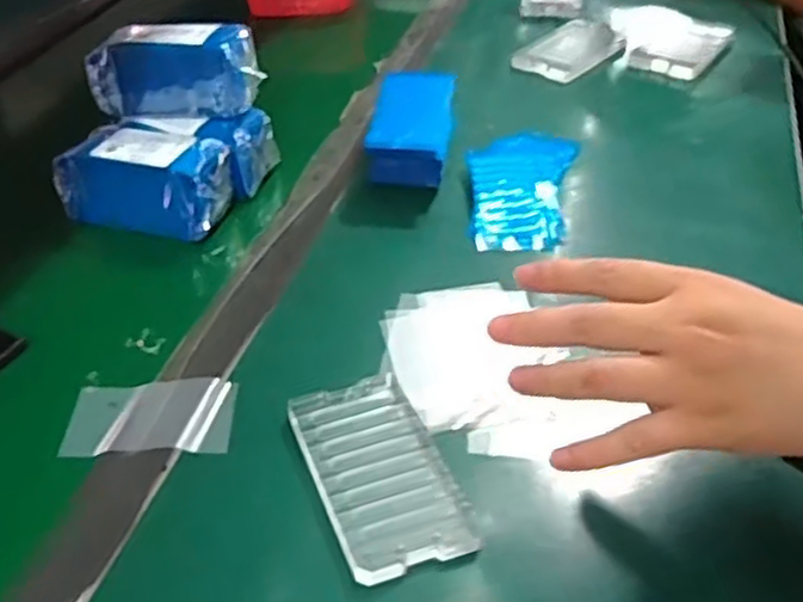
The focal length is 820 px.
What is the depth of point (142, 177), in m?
0.638
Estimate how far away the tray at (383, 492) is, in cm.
45.6
